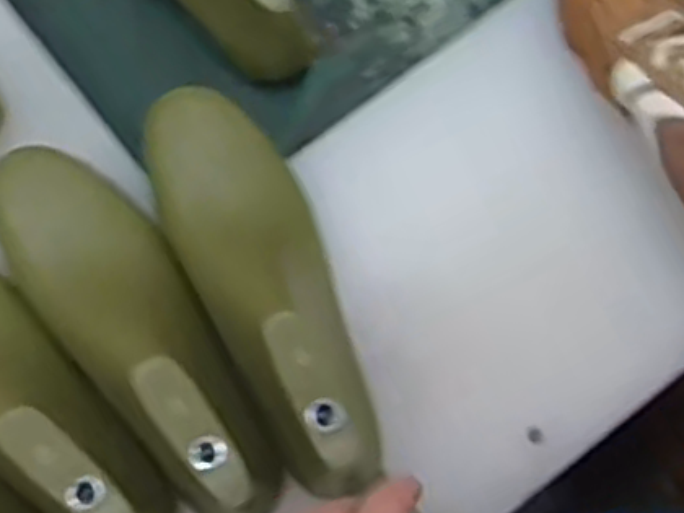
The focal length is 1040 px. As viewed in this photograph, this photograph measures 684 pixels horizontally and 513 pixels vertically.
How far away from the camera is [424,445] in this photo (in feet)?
1.981

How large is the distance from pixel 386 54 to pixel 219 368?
0.263m

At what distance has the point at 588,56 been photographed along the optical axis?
0.645 meters

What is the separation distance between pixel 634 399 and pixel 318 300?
190mm

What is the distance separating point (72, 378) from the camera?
0.557 m

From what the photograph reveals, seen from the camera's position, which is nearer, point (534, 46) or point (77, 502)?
point (77, 502)

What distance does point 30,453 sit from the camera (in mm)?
493

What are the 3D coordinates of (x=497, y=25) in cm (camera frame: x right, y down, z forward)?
(10.2, -15.3, 70.3)

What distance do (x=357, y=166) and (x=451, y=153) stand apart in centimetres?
6.3

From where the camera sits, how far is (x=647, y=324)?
607 mm

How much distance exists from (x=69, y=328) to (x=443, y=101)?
0.953 ft

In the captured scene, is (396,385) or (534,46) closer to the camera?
(396,385)

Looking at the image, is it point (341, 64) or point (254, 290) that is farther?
point (341, 64)

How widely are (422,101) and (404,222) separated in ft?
0.286

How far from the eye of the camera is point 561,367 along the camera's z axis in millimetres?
611

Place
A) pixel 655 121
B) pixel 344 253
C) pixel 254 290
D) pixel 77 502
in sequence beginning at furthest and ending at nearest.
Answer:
pixel 344 253 > pixel 655 121 > pixel 254 290 > pixel 77 502

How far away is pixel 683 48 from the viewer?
24.39 inches

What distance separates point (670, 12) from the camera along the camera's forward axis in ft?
2.075

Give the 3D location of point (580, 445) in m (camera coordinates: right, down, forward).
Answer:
(0.135, 0.107, 0.594)

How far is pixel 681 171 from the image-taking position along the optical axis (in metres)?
0.598

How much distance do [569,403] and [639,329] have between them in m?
0.058

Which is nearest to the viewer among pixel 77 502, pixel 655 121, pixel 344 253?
pixel 77 502

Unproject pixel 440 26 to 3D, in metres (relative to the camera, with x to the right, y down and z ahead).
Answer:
(0.066, -0.155, 0.715)
